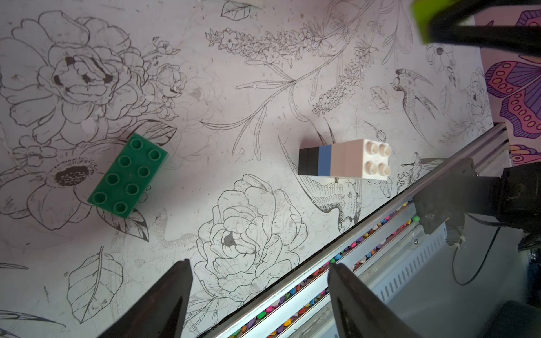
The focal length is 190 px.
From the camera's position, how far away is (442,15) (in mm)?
124

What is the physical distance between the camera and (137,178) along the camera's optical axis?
6.38 inches

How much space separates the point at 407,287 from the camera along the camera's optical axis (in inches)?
12.52

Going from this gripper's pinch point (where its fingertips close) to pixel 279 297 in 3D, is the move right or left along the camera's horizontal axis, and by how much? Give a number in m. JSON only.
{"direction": "right", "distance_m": 0.021}

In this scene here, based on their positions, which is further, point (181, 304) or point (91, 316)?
point (91, 316)

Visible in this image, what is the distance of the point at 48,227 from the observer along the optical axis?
155mm

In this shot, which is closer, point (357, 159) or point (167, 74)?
point (357, 159)

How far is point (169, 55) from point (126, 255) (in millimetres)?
186

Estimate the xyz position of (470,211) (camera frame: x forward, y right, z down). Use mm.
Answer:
(335, 370, 75)

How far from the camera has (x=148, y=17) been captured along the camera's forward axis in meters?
0.185

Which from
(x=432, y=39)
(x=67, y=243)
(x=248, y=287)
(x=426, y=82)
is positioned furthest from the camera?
(x=426, y=82)

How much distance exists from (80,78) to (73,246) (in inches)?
5.34

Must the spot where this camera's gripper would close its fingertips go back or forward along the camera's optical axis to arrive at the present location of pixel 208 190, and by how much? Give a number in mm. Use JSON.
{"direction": "forward", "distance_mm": 108}

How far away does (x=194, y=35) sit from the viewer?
0.201 meters

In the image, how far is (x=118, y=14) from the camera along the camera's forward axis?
0.176 meters

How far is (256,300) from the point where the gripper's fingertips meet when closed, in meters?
0.162

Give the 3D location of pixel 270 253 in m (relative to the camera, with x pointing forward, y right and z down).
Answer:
(0.229, 0.010, 0.099)

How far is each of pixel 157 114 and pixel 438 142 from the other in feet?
1.583

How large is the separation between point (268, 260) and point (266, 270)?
0.011 meters

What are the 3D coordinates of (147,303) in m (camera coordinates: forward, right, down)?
(0.066, -0.040, 0.045)

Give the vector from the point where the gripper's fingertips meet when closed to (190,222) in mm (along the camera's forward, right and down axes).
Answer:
(101, -74, 4)

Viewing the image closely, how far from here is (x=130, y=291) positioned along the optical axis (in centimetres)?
17.5

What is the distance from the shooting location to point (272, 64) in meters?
0.235

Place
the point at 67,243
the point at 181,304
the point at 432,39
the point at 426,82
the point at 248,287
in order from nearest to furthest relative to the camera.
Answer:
the point at 181,304 → the point at 432,39 → the point at 67,243 → the point at 248,287 → the point at 426,82

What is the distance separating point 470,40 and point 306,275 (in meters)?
0.255

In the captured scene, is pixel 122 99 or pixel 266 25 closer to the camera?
pixel 122 99

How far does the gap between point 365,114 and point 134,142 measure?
30.5 cm
